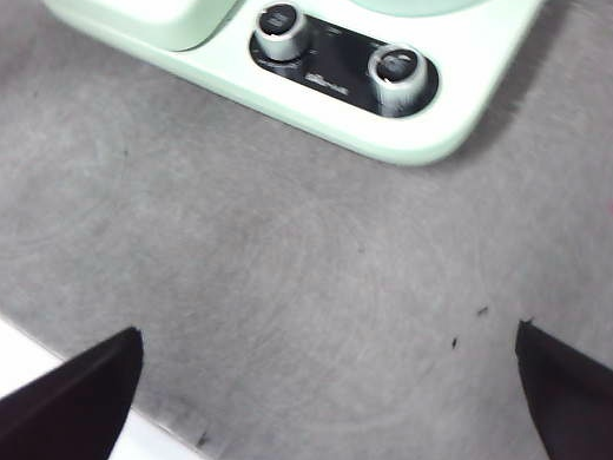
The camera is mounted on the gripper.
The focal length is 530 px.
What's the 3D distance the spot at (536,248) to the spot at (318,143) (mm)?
165 mm or so.
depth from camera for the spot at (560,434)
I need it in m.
Looks like 0.102 m.
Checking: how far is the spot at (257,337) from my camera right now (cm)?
About 34.1 cm.
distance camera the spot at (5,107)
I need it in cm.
Maybe 45.6 cm.
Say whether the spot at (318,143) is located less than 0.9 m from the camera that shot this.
yes
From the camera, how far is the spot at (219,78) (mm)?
About 359 mm from the camera.
